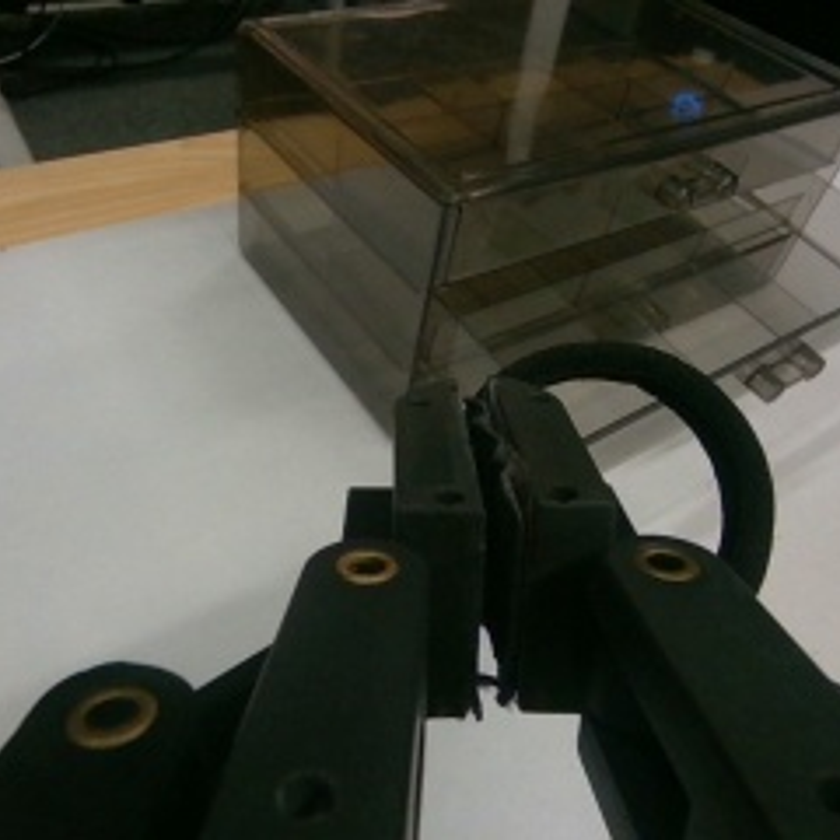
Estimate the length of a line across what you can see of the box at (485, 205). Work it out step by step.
Real size: about 26.3 cm
Edge pixels: (239, 219), (830, 187)
Size in the image = sqrt((830 - 239)^2 + (219 - 187)^2) = 592 px
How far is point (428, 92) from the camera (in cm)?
29.0
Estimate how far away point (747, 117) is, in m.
0.28
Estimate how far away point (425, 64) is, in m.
0.30
